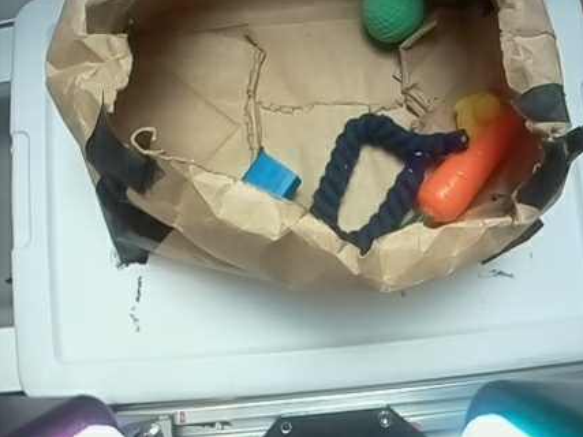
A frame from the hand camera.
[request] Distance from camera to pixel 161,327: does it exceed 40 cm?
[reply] No
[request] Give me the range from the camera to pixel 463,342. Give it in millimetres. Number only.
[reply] 278
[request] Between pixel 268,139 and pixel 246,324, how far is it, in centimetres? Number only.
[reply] 12.1
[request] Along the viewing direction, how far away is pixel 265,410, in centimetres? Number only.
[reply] 27.0
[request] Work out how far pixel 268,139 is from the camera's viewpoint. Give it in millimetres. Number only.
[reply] 301
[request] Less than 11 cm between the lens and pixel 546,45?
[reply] No
